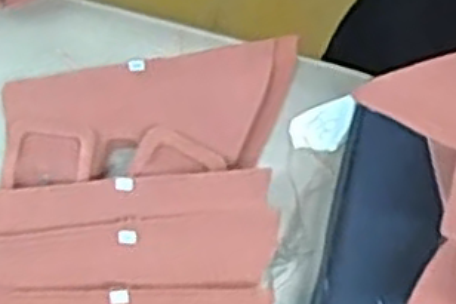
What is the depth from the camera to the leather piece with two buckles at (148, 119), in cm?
49.4
